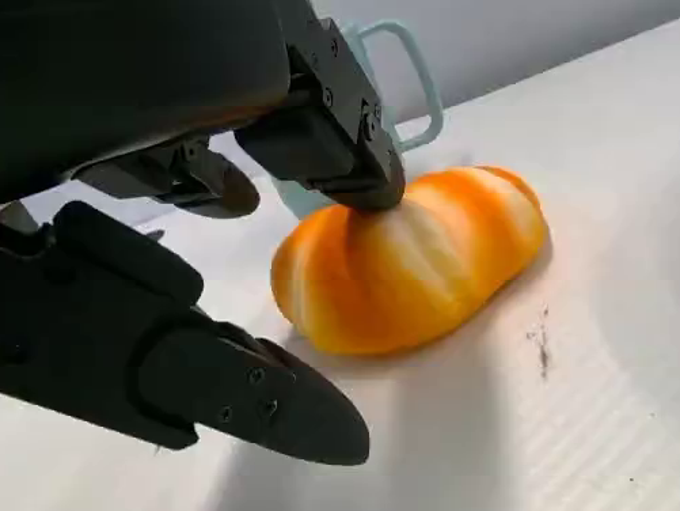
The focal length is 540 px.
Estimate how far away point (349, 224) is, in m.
0.180
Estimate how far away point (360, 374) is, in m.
0.186
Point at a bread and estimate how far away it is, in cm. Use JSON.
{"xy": [417, 267], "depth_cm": 16.9}
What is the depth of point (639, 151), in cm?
23.1
